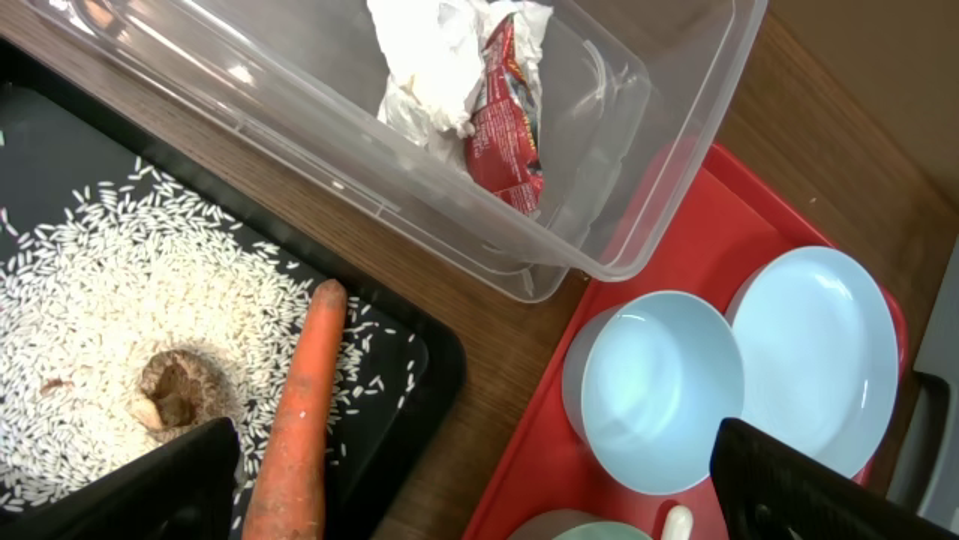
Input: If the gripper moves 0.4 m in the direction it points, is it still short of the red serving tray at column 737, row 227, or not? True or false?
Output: false
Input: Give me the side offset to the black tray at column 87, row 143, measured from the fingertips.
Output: 0.189 m left to line up with the black tray at column 87, row 143.
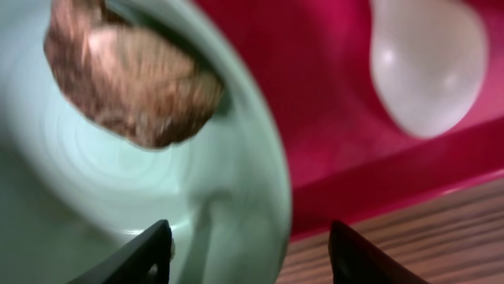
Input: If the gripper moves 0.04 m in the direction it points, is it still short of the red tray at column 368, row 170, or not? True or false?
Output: false
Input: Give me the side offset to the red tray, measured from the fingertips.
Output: 0.048 m right to line up with the red tray.
